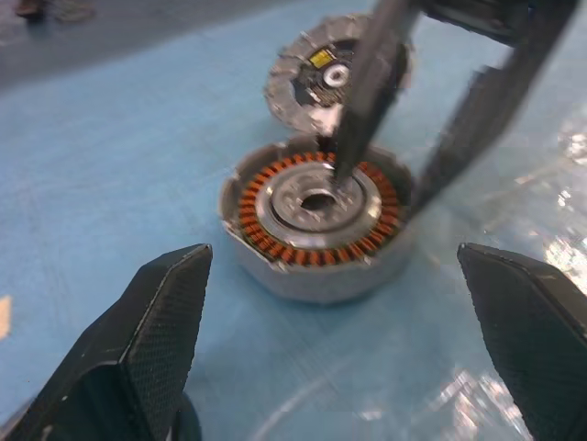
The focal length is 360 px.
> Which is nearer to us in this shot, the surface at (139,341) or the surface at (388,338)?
the surface at (139,341)
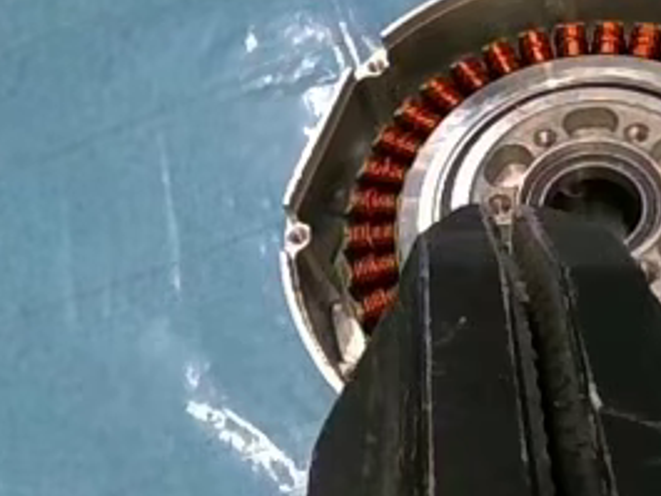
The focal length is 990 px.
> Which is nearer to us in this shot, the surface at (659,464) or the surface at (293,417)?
the surface at (659,464)
